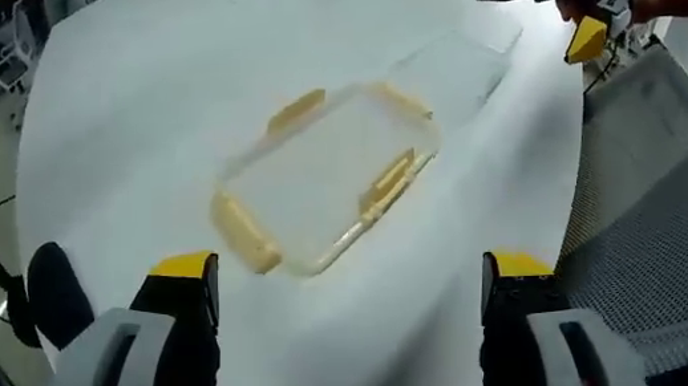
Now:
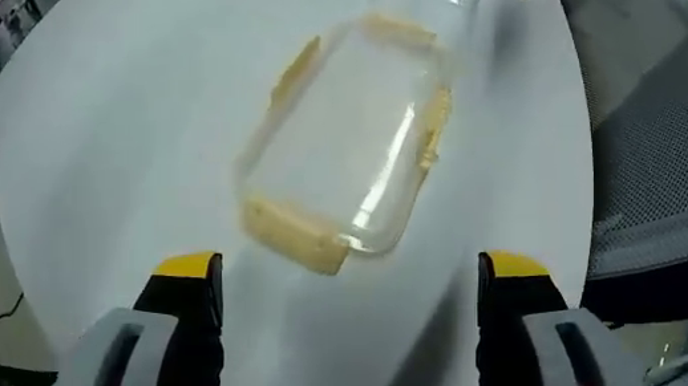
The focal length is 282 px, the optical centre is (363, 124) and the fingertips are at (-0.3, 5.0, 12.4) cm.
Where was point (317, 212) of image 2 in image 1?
[268, 225]
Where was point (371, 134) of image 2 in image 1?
[336, 181]
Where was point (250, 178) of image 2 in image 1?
[226, 183]
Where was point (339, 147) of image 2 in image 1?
[306, 183]
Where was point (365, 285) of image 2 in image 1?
[283, 294]
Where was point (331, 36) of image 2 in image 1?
[338, 93]
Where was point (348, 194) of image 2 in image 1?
[298, 222]
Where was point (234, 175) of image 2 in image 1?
[216, 176]
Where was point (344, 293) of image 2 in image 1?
[267, 294]
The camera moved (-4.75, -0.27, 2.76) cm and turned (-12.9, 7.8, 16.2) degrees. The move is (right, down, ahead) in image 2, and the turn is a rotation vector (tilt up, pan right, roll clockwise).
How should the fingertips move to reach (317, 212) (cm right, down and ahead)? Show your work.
Match in image 1: (268, 225)
Lens distortion: small
Corrected for the turn = (268, 225) rotated by (12.9, -7.8, -16.2) degrees = (254, 188)
Shift in x = 254 - 317 = -63 px
Pixels from centre = 254 - 363 = -109 px
Depth = (focal length × move right - pixels from centre × move ahead) / shift = (282 × (-4.75) - (-109) × 2.76) / (-63) = (-1339.5 - (-300.84)) / (-63) = -1038.66 / (-63) = 16.5 cm
Right of the camera ≈ -2.8 cm
Down from the camera ≈ 5.4 cm
From the fingertips = (right, down, depth) - fingertips = (-2.8, 5.4, 16.5) - (-0.3, 5.0, 12.4) = (-2.5, 0.4, 4.1) cm
Between the fingers? no
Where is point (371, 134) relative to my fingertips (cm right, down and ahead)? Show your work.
Match in image 1: (336, 181)
Lens distortion: small
Corrected for the turn = (336, 181) rotated by (12.9, -7.8, -16.2) degrees = (306, 129)
Shift in x = 306 - 371 = -65 px
Pixels from centre = 306 - 363 = -57 px
Depth = (focal length × move right - pixels from centre × move ahead) / shift = (282 × (-4.75) - (-57) × 2.76) / (-65) = (-1339.5 - (-157.32)) / (-65) = -1182.18 / (-65) = 18.2 cm
Right of the camera = (x - centre x) × depth / focal length = (371 - 363) × 18.2 / 282 = 0.5 cm
Down from the camera = (y - centre y) × depth / focal length = (134 - 124) × 18.2 / 282 = 0.6 cm
From the fingertips = (right, down, depth) - fingertips = (0.5, 0.6, 18.2) - (-0.3, 5.0, 12.4) = (0.8, -4.4, 5.8) cm
Between the fingers? no
